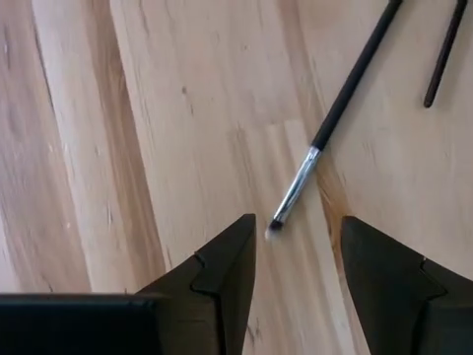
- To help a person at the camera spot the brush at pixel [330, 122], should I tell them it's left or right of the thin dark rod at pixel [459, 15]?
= left
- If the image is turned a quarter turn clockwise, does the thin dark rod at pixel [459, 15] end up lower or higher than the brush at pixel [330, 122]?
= lower
